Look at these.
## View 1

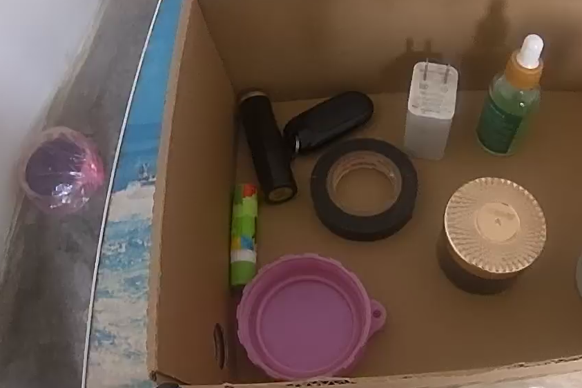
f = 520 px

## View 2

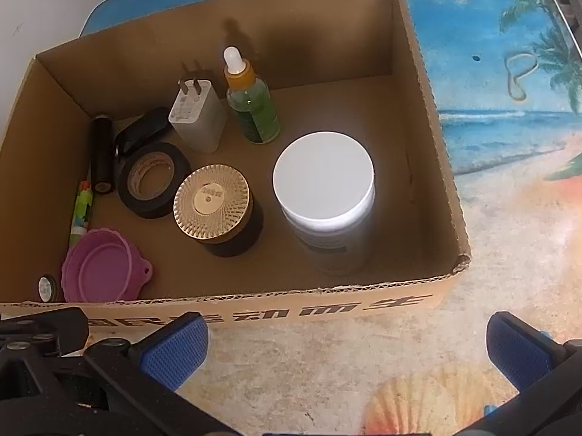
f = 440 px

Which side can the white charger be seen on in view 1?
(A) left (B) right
(B) right
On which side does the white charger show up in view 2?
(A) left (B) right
(A) left
